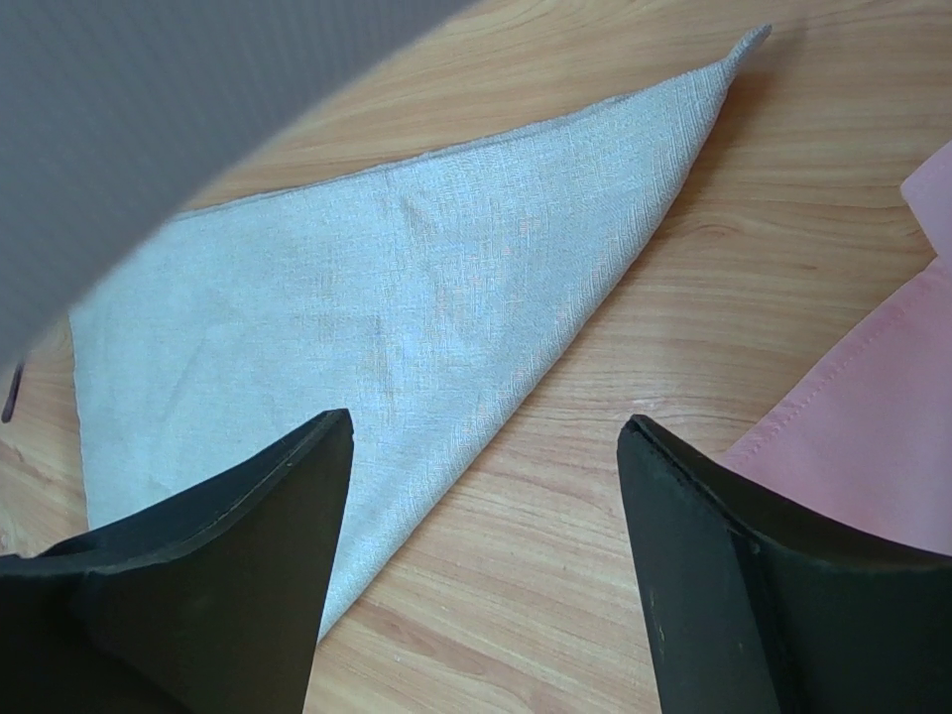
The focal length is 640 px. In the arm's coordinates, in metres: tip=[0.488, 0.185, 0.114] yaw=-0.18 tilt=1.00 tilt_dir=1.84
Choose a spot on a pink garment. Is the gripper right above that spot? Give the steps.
Pink garment: at (944, 437)
Spot straight below the gripper: (634, 396)
Gap right in the picture ≈ 0.090 m
Gap up in the picture ≈ -0.008 m
Picture right, in the arm's axes = (cos(yaw), sin(yaw)) = (cos(-0.18), sin(-0.18)) = (0.984, -0.179)
Picture up, in the arm's axes = (-sin(yaw), cos(yaw)) = (0.179, 0.984)
Move = gap right * picture right + gap up * picture up = 0.090 * (0.984, -0.179) + (-0.008) * (0.179, 0.984) = (0.087, -0.024) m
Goal = tip + move = (0.488, 0.185) + (0.087, -0.024) = (0.575, 0.161) m
Length of the move = sqrt(0.087^2 + (-0.024)^2) = 0.090 m
Lined up (within 0.02 m)? 0.090 >= 0.02, so no
